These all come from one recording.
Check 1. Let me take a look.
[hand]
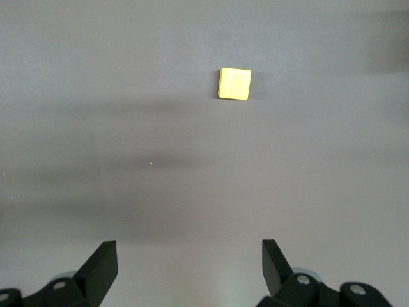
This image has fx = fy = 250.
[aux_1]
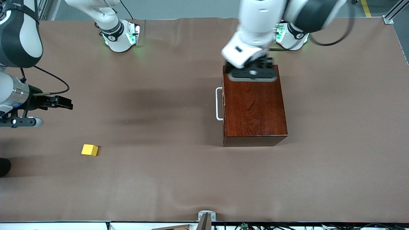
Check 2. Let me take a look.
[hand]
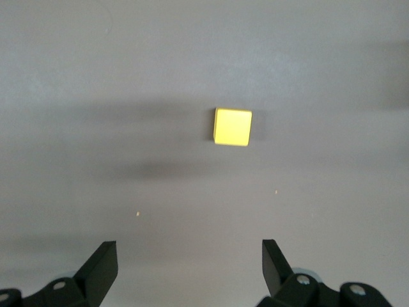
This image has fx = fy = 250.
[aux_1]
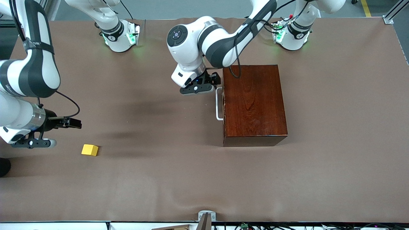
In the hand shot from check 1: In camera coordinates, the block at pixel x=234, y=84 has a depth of 420 mm.
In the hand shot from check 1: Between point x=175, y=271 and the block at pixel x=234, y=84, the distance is 446 mm.
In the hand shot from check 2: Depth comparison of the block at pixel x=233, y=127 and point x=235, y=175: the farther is point x=235, y=175.
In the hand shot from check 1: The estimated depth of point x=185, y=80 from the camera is 459 mm.
